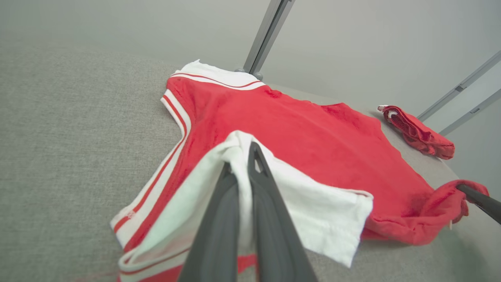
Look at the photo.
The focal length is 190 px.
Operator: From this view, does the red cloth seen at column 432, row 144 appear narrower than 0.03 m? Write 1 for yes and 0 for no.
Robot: 0
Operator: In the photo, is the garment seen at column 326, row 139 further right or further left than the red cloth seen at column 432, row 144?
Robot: Left.
